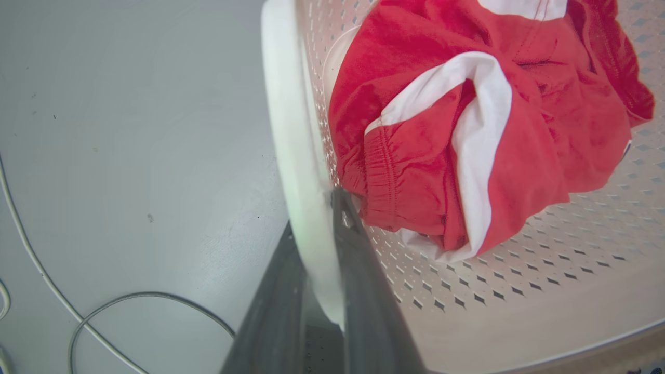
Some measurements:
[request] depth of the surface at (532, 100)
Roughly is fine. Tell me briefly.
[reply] From the lens, the surface at (532, 100) is about 0.19 m away.
